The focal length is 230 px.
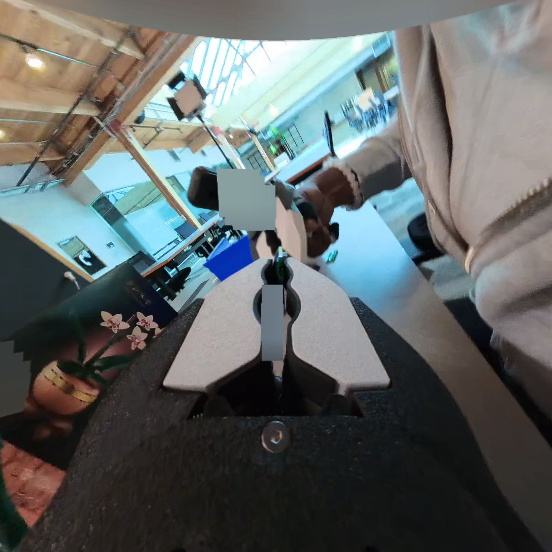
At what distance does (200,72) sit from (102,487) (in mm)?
6348

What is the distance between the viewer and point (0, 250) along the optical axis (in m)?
0.370

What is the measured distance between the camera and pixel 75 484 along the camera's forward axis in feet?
0.153

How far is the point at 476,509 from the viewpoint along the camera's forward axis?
40 mm

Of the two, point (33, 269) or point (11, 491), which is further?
point (33, 269)

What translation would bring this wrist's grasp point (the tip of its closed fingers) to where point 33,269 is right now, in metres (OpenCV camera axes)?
(-0.404, -0.001, 0.242)

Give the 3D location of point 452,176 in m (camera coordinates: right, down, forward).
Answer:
(0.120, -0.068, 0.157)

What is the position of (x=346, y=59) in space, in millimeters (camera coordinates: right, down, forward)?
(1504, -4647, 4975)

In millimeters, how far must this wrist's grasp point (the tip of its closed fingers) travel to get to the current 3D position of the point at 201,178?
161

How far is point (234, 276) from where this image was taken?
0.109 meters

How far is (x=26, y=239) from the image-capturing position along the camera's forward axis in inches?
15.91

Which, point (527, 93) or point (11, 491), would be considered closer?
point (527, 93)

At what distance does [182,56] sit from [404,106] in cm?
469.9

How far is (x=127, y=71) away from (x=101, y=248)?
3168 mm

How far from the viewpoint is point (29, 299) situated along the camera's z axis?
0.359 metres

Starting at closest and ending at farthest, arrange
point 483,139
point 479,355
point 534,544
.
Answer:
1. point 534,544
2. point 483,139
3. point 479,355

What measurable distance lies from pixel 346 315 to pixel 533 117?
0.378 ft

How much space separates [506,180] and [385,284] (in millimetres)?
167

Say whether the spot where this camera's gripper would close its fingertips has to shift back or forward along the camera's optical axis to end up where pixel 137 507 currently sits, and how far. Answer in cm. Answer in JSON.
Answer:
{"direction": "back", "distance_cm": 10.3}

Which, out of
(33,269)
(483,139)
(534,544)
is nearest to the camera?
(534,544)

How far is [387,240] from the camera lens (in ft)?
1.146

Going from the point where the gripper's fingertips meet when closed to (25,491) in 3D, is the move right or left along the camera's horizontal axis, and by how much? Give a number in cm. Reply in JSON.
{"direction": "left", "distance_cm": 22.5}

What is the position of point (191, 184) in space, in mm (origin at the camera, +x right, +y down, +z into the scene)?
(-92, -99, 251)

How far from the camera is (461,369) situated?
0.515 ft

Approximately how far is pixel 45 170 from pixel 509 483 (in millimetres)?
6487

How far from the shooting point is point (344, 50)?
15.866ft

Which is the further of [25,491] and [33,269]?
[33,269]
